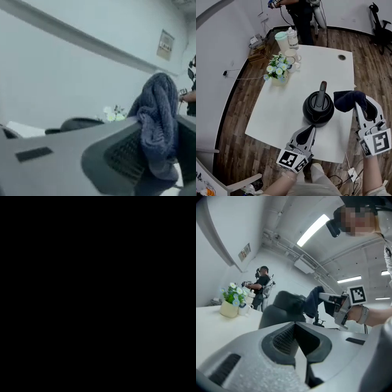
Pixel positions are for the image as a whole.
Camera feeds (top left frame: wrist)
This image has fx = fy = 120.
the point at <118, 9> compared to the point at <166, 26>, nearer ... point at <118, 9>
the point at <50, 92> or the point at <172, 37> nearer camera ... point at <50, 92>
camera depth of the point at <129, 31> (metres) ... 1.65
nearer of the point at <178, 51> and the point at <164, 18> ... point at <164, 18>
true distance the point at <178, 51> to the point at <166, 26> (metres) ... 0.69
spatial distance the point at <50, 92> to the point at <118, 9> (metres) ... 1.47
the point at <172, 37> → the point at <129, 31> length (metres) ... 1.16
